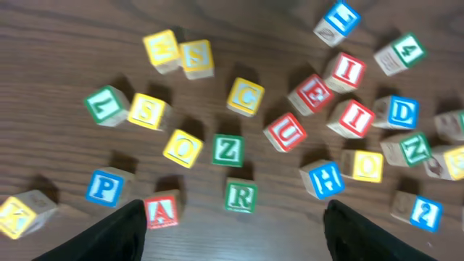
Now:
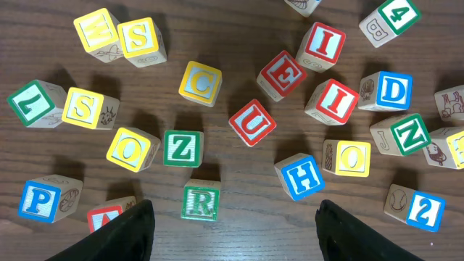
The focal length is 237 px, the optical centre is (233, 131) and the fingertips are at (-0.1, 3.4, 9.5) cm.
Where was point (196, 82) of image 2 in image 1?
[243, 96]
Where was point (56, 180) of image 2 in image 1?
[115, 171]
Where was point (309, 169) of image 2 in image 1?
[331, 173]
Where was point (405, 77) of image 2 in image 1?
[412, 101]
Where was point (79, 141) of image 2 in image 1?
[134, 139]
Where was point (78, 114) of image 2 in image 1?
[142, 116]
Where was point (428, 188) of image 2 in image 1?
[427, 196]
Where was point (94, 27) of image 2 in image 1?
[161, 45]
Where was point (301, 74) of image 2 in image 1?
[328, 94]
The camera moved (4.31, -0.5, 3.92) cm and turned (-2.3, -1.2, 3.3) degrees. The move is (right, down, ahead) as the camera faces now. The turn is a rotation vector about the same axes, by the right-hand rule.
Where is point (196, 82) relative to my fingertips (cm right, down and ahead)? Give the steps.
Same point in image 1: (243, 96)
Lens distortion: small
Without the rotation = (243, 96) rotated by (2.3, 1.2, -3.3) degrees = (246, 86)
Parallax in x = 246 - 196 = 50 px
Pixels from centre = 246 - 233 = 13 px
Depth = (focal length * move right - pixels from centre * move ahead) / parallax = (237 * 4.31 - 13 * 3.92) / 50 = (1021.47 - 50.96) / 50 = 970.51 / 50 = 19.4 cm
Right of the camera = (x - centre x) * depth / focal length = (196 - 233) * 19.4 / 237 = -3.0 cm
Down from the camera = (y - centre y) * depth / focal length = (82 - 131) * 19.4 / 237 = -4.0 cm
From the fingertips = (right, down, depth) - fingertips = (-3.0, -4.0, 19.4) - (-0.1, 3.4, 9.5) = (-2.9, -7.4, 9.9) cm
Between the fingers? no
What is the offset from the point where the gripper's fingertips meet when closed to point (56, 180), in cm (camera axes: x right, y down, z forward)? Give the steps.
Same point in image 1: (115, 171)
Lens distortion: small
Without the rotation = (115, 171) rotated by (2.3, 1.2, -3.3) degrees = (124, 167)
Parallax in x = 124 - 56 = 68 px
Pixels from centre = 124 - 233 = -109 px
Depth = (focal length * move right - pixels from centre * move ahead) / parallax = (237 * 4.31 - (-109) * 3.92) / 68 = (1021.47 - (-427.28)) / 68 = 1448.75 / 68 = 21.3 cm
Right of the camera ≈ -16.2 cm
Down from the camera ≈ 4.5 cm
From the fingertips = (right, down, depth) - fingertips = (-16.2, 4.5, 21.3) - (-0.1, 3.4, 9.5) = (-16.1, 1.1, 11.8) cm
Between the fingers? no
